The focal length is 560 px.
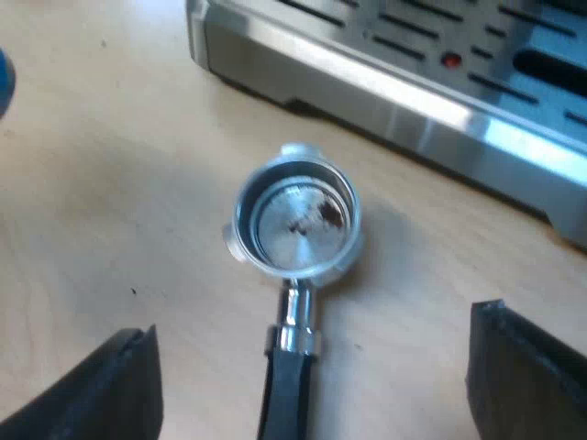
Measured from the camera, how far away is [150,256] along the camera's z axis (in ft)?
1.069

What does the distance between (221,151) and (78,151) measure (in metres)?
0.095

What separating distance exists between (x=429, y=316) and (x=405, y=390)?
0.040 m

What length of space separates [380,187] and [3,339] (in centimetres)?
22.9

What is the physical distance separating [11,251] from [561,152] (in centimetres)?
30.7

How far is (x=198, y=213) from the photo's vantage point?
13.16 inches

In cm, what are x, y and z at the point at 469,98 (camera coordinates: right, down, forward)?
(8.3, -6.5, 27.8)

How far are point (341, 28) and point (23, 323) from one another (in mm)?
241

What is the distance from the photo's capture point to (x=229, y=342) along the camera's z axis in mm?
298

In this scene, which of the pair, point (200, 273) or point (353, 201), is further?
point (200, 273)

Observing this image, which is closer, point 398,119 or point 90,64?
point 398,119

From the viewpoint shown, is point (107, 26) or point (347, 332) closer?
point (347, 332)

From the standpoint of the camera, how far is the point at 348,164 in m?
0.337

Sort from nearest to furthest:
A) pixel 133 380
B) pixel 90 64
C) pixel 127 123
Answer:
1. pixel 133 380
2. pixel 127 123
3. pixel 90 64

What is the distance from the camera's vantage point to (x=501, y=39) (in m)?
0.292

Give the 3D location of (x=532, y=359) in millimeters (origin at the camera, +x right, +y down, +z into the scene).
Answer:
(35, 20, 86)

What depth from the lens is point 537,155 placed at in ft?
0.868

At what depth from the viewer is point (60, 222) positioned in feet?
1.125

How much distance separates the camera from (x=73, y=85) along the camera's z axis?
389 mm

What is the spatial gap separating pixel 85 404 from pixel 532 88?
262 mm

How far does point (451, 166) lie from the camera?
0.980 feet

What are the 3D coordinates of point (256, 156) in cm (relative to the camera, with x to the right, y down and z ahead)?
(-2.8, -4.6, 34.7)

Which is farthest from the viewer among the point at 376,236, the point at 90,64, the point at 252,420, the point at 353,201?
the point at 90,64
